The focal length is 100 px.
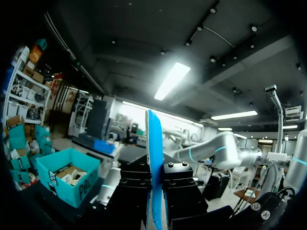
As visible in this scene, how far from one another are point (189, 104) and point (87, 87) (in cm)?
480.4

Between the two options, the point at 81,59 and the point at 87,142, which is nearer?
the point at 87,142

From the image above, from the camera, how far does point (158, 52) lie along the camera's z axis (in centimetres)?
207.7

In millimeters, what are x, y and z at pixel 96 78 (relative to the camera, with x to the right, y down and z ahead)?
(-2313, -1529, 3215)

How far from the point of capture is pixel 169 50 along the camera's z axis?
1928 millimetres

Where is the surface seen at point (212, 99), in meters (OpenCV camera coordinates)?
(2.028, -0.649, 3.231)

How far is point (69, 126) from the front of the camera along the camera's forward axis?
9.233ft

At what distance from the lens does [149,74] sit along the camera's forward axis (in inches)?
118.07

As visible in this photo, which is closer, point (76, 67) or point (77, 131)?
point (76, 67)

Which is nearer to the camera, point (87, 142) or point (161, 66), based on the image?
point (87, 142)

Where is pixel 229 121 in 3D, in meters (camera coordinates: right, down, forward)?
(3.774, 0.186, 4.269)

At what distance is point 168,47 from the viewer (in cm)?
183.9

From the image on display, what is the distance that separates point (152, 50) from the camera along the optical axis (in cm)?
204.8

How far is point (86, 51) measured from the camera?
6.509 feet

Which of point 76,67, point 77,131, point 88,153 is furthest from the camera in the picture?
point 77,131

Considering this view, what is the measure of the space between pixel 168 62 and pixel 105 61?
6.802ft

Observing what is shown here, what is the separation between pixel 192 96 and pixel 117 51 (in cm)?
291.5

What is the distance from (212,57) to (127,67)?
8.111 ft

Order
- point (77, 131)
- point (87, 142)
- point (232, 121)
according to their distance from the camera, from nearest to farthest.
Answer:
1. point (87, 142)
2. point (77, 131)
3. point (232, 121)

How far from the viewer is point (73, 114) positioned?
2970 mm

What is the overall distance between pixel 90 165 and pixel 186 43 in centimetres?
234.9

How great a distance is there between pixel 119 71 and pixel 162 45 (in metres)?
1.93

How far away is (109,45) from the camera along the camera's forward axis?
201.7 cm
